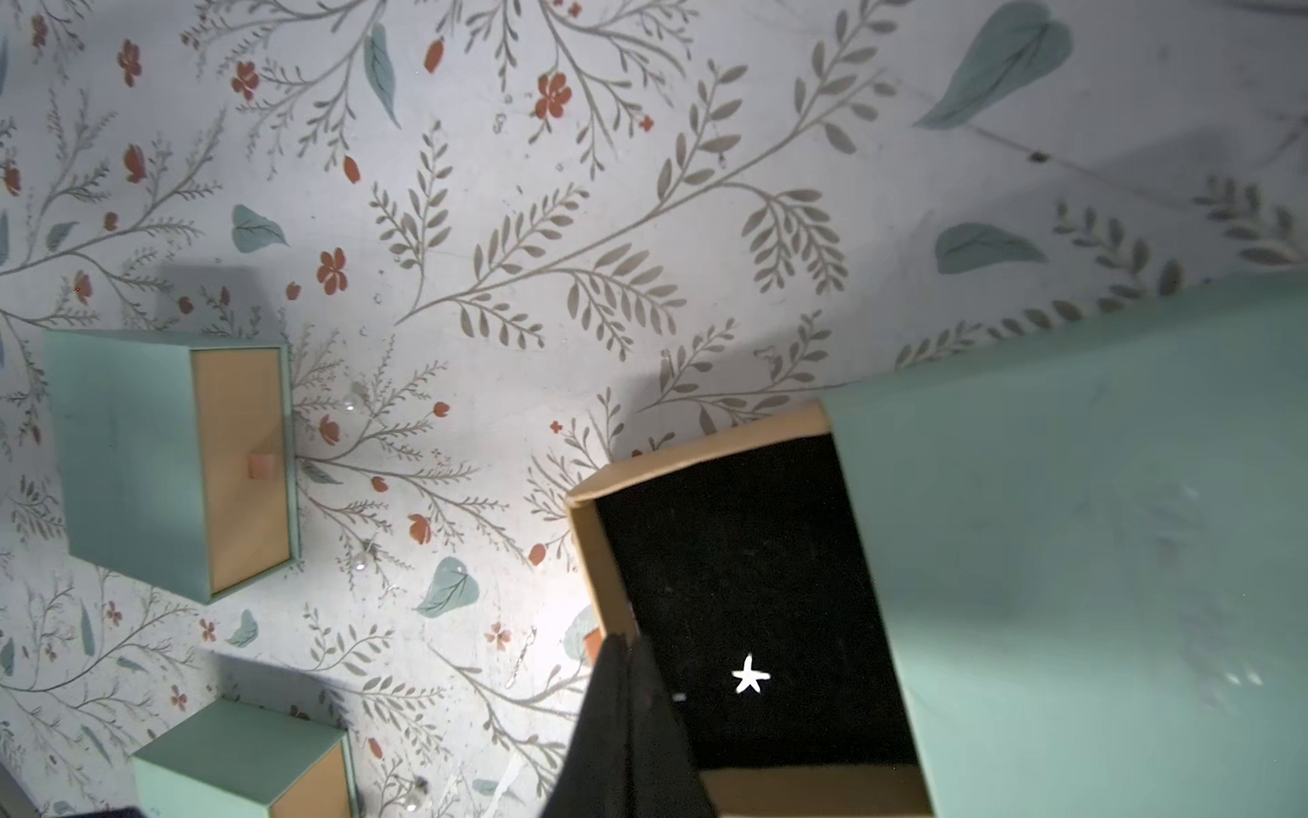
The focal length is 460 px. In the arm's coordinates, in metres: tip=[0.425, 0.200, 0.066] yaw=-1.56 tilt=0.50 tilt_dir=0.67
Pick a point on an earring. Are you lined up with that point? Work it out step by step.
Earring: at (751, 673)
Spot straight below the gripper: (676, 586)
Error right in the image: about 0.021 m
Error up in the image: about -0.020 m
Image right, in the arm's axes = (cos(yaw), sin(yaw)) = (cos(-1.56), sin(-1.56)) = (0.011, -1.000)
Image up, in the arm's axes = (-sin(yaw), cos(yaw)) = (1.000, 0.011)
Move = error right * image right + error up * image up = 0.021 * (0.011, -1.000) + (-0.020) * (1.000, 0.011) = (-0.020, -0.021) m
New position = tip + move = (0.425, 0.200) + (-0.020, -0.021) = (0.405, 0.179) m
Distance to move = sqrt((-0.020)^2 + (-0.021)^2) = 0.029 m
Lined up (within 0.02 m)? 0.029 >= 0.02, so no
